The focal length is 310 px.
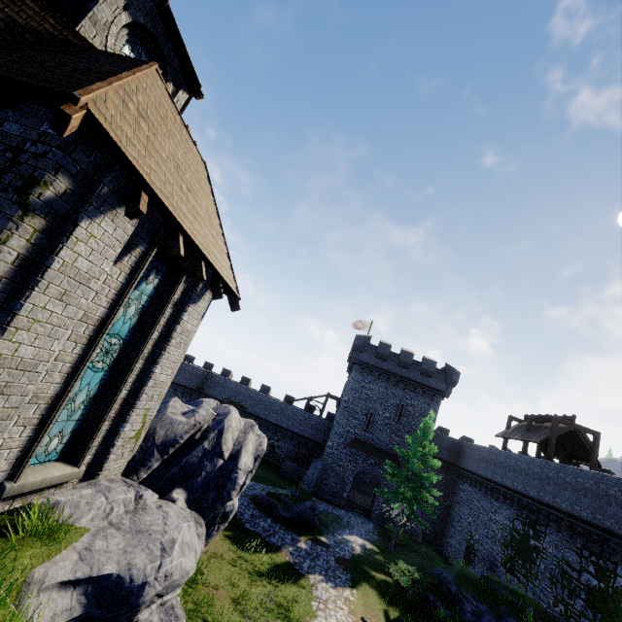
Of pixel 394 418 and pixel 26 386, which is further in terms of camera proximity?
pixel 394 418

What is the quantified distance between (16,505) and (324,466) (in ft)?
98.5

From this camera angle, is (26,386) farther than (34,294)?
Yes

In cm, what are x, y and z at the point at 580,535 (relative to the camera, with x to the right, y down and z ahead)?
(1466, 1218, 1691)

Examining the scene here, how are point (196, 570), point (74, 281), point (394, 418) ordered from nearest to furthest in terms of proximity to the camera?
point (74, 281), point (196, 570), point (394, 418)

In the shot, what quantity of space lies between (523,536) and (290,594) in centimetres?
1729

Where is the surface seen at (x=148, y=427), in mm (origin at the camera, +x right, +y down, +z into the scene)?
(-4625, 3300, 8836)

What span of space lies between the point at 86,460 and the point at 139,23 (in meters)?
11.4

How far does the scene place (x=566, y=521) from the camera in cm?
1784

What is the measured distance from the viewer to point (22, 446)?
527 cm

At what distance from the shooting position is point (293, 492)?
74.8 feet

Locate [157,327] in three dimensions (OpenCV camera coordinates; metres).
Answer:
(-3.68, 0.39, 7.48)

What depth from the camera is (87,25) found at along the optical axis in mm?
7336

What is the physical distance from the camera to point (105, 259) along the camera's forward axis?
5.30 metres

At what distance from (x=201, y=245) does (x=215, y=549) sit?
550 inches

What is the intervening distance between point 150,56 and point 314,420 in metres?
34.4

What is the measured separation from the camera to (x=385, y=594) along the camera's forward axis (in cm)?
1689

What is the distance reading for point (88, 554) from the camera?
17.8 feet

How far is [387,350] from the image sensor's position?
34406 millimetres

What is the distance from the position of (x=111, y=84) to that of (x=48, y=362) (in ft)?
14.3

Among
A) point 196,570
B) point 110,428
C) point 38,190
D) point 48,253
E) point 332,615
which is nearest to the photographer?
point 38,190

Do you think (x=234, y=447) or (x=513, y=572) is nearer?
(x=234, y=447)

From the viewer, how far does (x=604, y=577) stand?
49.6 feet
